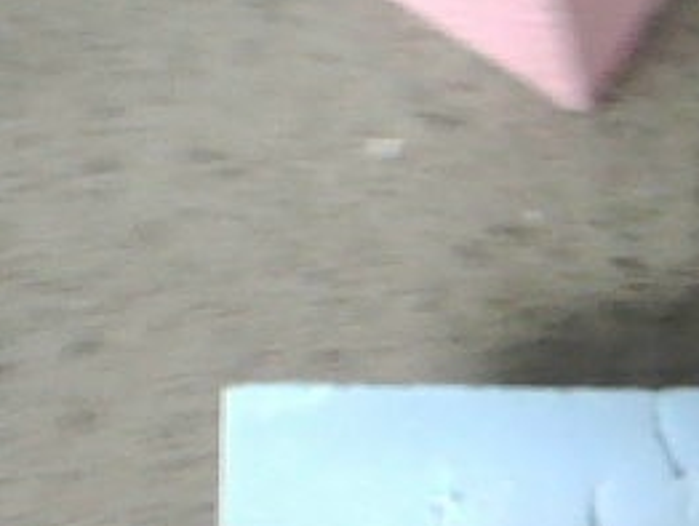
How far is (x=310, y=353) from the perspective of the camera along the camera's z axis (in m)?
0.221

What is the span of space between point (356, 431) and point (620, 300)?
9.8 cm

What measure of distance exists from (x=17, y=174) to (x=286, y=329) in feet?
0.187

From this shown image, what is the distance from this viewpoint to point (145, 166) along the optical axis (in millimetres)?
234

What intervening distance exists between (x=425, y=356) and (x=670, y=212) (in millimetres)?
47

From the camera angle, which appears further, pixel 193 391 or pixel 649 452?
pixel 193 391

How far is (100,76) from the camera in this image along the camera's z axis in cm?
24.0

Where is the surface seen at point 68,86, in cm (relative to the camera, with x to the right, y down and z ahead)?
(-4.9, -3.1, 24.1)

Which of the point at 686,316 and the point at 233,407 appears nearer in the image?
the point at 233,407

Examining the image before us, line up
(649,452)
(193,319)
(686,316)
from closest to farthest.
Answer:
(649,452) → (686,316) → (193,319)

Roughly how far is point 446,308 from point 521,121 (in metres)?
0.034

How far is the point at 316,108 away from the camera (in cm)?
22.8

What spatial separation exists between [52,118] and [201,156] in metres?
0.028

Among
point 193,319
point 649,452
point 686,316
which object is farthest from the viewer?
point 193,319

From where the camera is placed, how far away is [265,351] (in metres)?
0.223

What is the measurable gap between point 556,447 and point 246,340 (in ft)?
0.369

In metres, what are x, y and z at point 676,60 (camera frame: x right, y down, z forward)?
(0.054, -0.034, 0.214)

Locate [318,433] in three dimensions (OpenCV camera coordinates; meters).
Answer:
(-0.003, 0.016, 0.122)

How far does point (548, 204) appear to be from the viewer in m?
0.215

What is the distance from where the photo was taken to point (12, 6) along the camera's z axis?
246 mm

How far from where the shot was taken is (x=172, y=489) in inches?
8.74

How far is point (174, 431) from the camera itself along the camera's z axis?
0.224 meters
